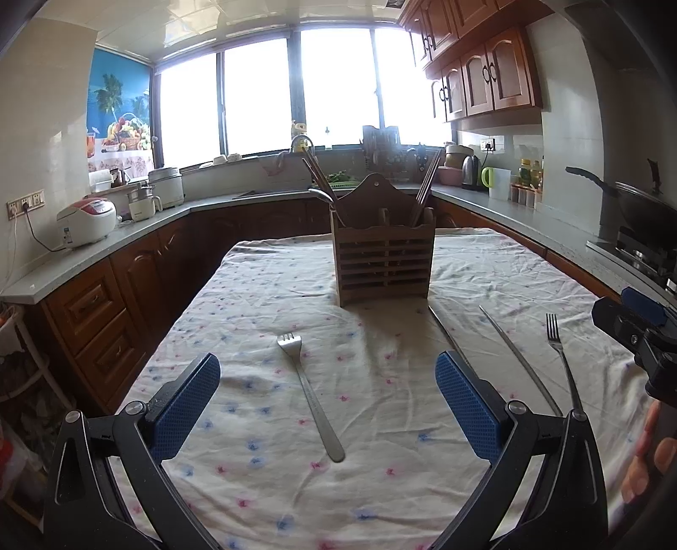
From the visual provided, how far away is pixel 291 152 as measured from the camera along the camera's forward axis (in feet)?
5.59

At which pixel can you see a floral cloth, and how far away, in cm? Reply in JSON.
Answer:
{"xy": [254, 296], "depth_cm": 42.3}

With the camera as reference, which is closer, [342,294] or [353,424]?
[353,424]

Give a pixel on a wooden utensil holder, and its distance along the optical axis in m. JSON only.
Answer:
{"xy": [384, 262], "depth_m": 0.362}

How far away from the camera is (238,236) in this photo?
1.46 metres

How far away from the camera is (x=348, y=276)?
0.37 m

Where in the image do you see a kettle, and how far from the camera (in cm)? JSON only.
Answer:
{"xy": [470, 171], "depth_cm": 132.4}

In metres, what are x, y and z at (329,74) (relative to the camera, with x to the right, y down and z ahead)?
(0.031, -1.653, 1.652)

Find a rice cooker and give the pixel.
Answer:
(87, 222)

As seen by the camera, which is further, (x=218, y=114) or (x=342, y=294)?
(x=218, y=114)

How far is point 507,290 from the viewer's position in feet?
1.24

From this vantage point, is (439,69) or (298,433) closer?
(298,433)

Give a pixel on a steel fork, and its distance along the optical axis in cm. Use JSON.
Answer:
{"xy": [311, 391], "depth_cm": 23.8}

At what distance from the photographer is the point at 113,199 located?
122.6 cm

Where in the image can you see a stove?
(638, 255)

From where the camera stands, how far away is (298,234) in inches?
57.24

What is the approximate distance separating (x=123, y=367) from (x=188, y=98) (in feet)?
7.20

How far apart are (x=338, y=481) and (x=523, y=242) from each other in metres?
0.77

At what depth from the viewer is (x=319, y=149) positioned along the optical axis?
5.878 feet

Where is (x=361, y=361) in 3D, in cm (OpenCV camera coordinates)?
(3.9, 9.1, 27.3)

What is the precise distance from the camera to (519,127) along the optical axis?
39.53 inches

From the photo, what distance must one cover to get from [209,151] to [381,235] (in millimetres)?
2166

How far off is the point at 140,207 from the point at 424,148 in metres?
1.84
